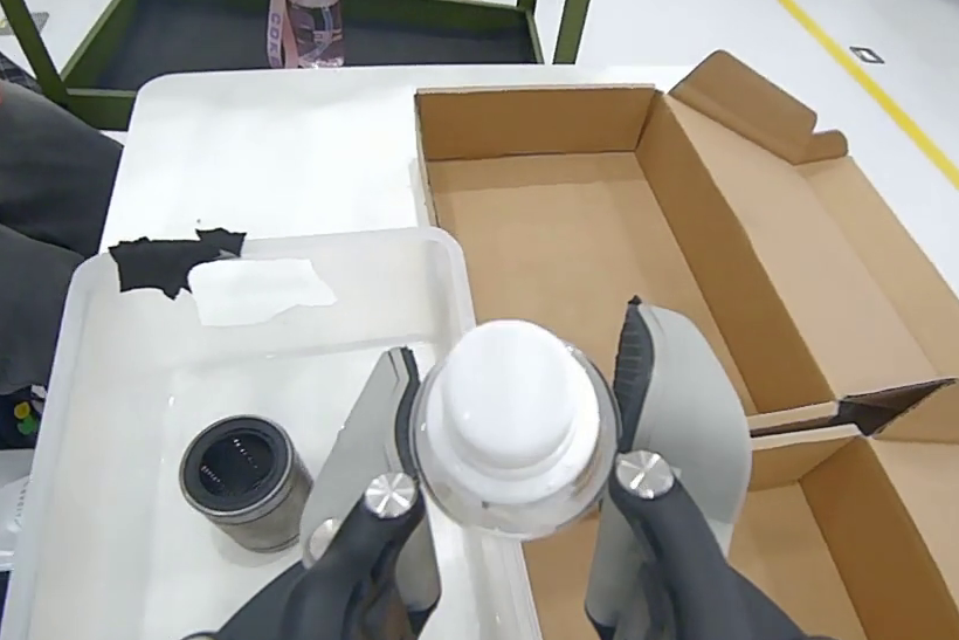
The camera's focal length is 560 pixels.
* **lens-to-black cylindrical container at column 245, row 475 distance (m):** 0.31
